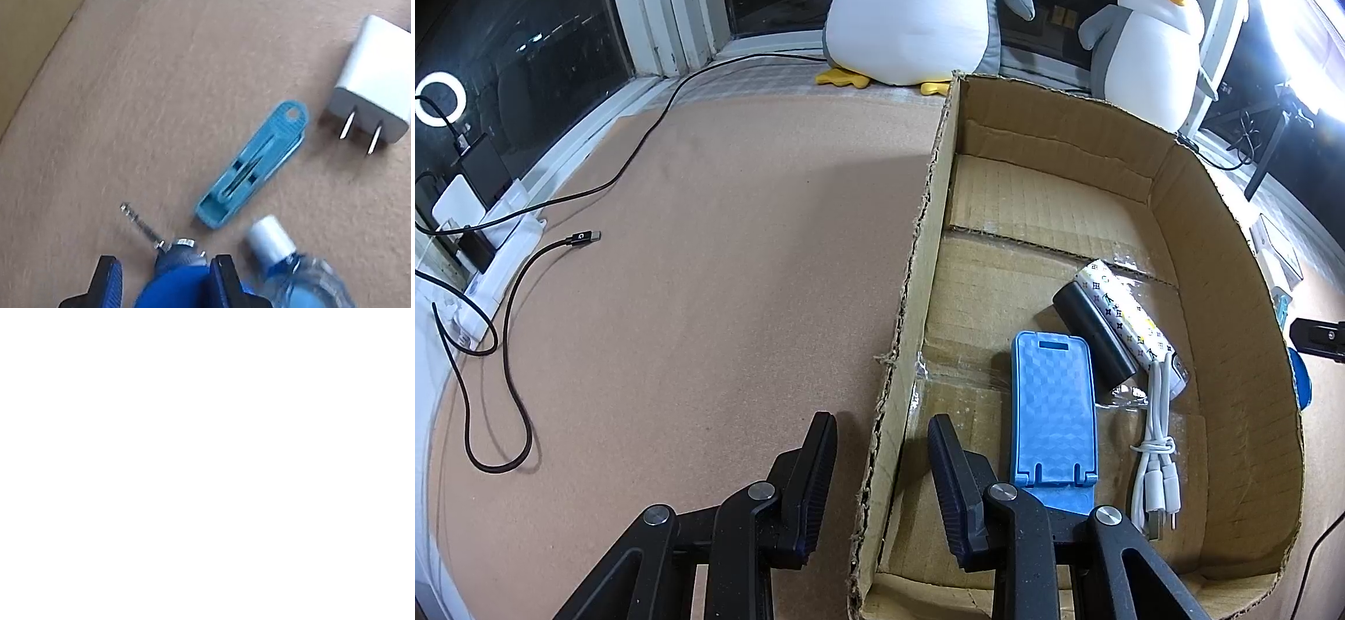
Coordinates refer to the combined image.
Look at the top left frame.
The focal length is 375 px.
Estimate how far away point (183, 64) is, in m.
0.17
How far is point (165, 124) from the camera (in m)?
0.16
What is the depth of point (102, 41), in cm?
18.5
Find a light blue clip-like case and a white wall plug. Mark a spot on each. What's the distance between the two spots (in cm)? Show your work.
Light blue clip-like case: at (253, 166), depth ≈ 13.3 cm
White wall plug: at (380, 80), depth ≈ 12.9 cm
Gap across the image ≈ 6.4 cm
Depth gap = 13.3 − 12.9 = 0.4 cm
Distance = √(gap across the image² + depth gap²) = √(6.4² + 0.4²) = 6.4 cm
